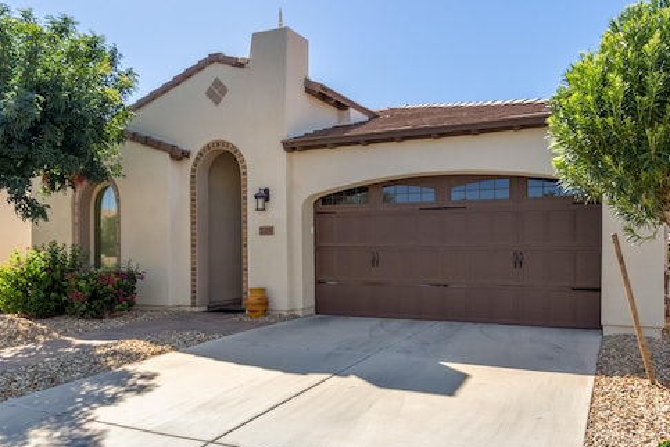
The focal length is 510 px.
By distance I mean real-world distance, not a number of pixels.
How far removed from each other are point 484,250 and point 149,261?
7.33 metres

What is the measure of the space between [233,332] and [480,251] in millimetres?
4621

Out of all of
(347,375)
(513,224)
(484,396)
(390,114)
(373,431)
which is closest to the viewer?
(373,431)

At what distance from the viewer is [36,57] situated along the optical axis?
8.56m

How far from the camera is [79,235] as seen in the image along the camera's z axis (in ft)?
40.8

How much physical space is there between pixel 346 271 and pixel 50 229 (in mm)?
7437

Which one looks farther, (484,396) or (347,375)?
(347,375)

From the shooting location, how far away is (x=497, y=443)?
3794 millimetres

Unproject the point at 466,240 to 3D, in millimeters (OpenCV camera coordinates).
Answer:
(2459, 324, 9264)

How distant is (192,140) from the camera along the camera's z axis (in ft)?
38.4

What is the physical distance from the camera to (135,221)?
467 inches

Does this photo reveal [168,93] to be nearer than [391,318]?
No

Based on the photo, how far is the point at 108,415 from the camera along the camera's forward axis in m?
4.76

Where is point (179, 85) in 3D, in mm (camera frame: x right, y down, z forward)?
(-3479, -3100, 11962)

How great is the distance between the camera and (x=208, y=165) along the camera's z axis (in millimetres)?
11915

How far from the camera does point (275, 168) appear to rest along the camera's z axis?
35.2 ft

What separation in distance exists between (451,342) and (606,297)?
2.69 metres

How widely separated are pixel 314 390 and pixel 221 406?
955 mm

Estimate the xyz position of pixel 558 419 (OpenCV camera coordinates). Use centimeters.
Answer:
(196, 172, 422)

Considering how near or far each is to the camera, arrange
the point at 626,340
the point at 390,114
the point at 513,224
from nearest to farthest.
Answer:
the point at 626,340, the point at 513,224, the point at 390,114

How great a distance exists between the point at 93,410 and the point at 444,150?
6774mm

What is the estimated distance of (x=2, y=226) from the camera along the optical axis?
14.4 metres

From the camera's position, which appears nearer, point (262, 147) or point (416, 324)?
point (416, 324)
